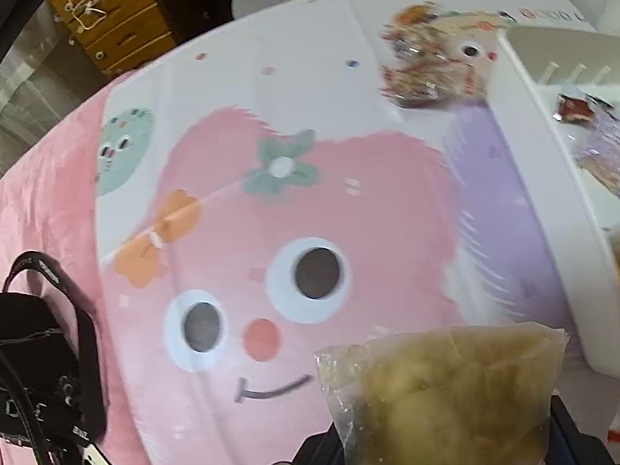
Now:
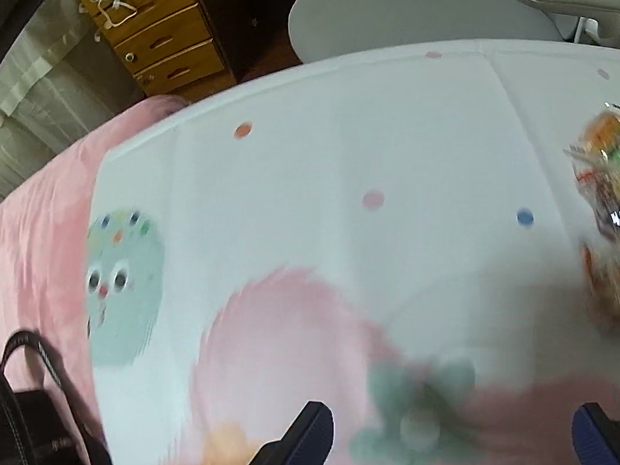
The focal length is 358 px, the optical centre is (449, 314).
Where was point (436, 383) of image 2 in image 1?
[293, 142]
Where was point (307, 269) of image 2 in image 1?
[231, 106]
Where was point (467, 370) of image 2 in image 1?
[310, 134]
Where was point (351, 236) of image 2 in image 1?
[255, 88]
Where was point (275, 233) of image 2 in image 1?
[216, 96]
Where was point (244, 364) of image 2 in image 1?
[192, 157]
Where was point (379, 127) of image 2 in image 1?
[275, 40]
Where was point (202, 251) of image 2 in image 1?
[175, 113]
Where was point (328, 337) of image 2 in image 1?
[238, 132]
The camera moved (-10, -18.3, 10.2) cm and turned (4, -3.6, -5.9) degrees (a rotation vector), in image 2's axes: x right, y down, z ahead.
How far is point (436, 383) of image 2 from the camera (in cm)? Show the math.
Match in image 1: (293, 142)
Lens distortion: too large to triangulate
Estimated depth ~ 18.7 cm
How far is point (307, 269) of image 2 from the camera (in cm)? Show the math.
Match in image 1: (231, 106)
Lens distortion: too large to triangulate
Estimated depth ~ 18.6 cm
